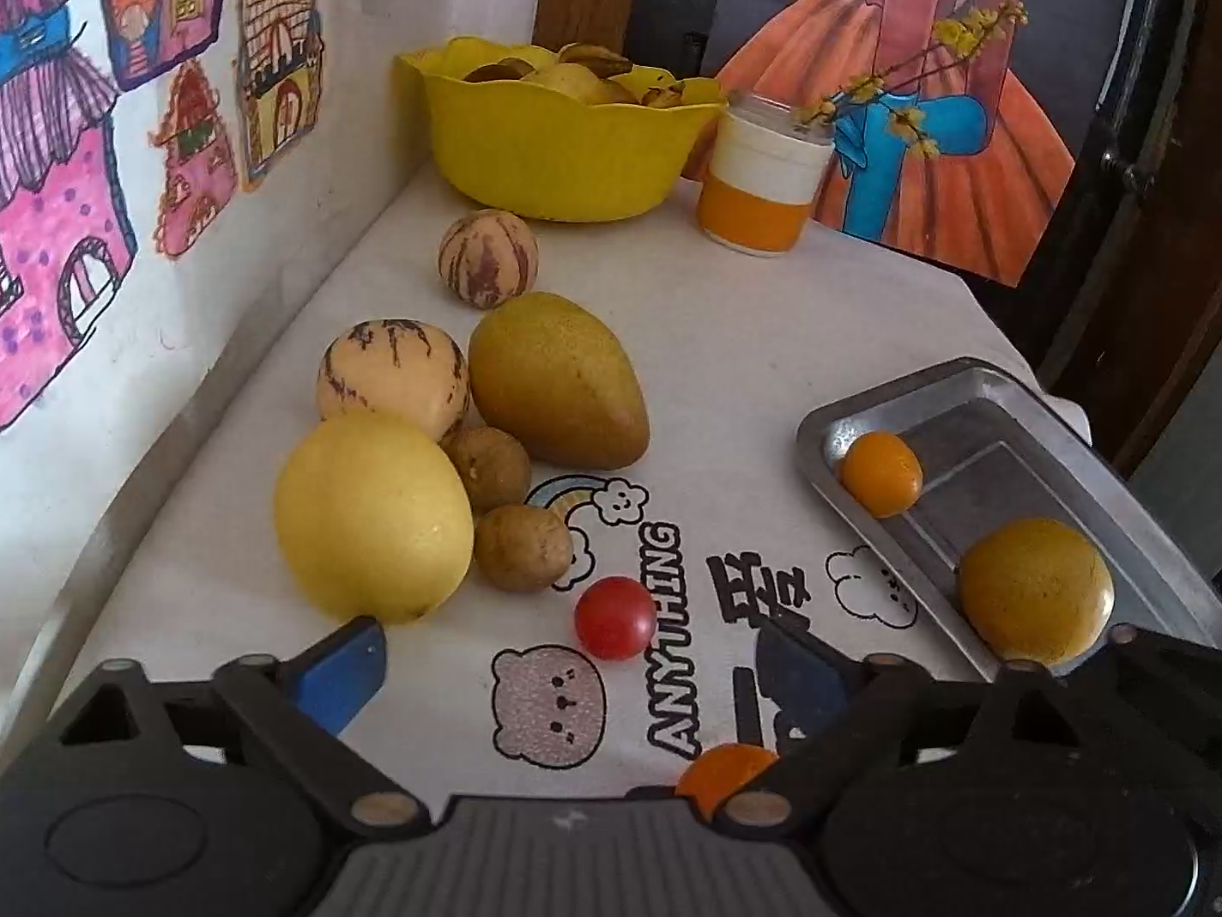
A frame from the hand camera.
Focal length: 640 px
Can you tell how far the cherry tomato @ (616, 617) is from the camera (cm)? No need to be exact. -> It's roughly 17 cm from the lens.
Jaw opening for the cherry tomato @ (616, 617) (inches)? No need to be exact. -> That'd be about 1 in.
